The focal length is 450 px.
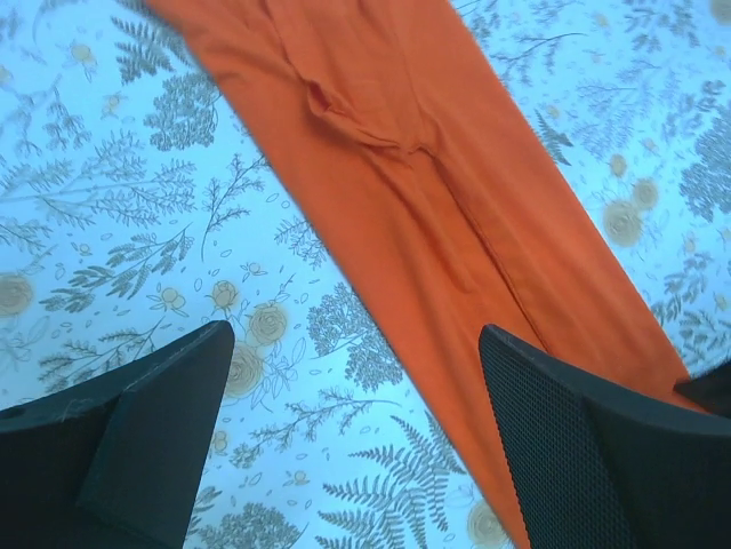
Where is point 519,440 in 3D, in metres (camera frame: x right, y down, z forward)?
(0.041, 0.041, 0.113)

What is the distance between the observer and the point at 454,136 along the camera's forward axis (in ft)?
1.223

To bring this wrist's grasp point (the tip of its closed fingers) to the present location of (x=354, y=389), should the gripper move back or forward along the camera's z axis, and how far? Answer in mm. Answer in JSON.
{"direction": "forward", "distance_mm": 196}

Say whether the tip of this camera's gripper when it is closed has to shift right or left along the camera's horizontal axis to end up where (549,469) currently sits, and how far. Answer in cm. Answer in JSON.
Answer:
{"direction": "right", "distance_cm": 4.2}

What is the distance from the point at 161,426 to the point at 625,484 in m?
0.090

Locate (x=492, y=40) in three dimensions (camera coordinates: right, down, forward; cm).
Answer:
(12.4, -21.7, 40.5)

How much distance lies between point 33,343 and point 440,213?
313mm

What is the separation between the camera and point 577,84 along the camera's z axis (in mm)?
419

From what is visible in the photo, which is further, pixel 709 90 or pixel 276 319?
pixel 709 90

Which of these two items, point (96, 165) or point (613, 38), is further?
point (613, 38)

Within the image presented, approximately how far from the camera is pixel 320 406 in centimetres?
33.8

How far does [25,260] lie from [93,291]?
0.161 ft

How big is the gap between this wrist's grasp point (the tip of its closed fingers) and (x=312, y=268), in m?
0.204

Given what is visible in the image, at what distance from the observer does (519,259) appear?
1.217 feet

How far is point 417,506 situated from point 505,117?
0.329 meters

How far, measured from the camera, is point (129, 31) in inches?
13.36

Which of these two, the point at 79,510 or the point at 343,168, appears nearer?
the point at 79,510

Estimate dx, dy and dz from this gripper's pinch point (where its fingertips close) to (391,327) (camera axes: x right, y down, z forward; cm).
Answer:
(2.9, 2.0, 20.4)

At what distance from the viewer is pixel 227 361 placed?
0.488ft

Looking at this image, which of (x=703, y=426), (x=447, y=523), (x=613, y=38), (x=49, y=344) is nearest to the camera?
(x=703, y=426)

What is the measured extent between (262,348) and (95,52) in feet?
0.837

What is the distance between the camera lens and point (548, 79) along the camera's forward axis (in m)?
0.413

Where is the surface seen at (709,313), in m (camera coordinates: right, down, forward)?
(0.338, 0.034, 0.423)

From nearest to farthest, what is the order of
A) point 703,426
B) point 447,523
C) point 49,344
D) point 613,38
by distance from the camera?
point 703,426 → point 49,344 → point 447,523 → point 613,38

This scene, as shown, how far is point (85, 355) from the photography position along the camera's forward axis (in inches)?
12.18

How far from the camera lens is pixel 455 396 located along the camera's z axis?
35.6cm

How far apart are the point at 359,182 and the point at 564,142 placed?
203 millimetres
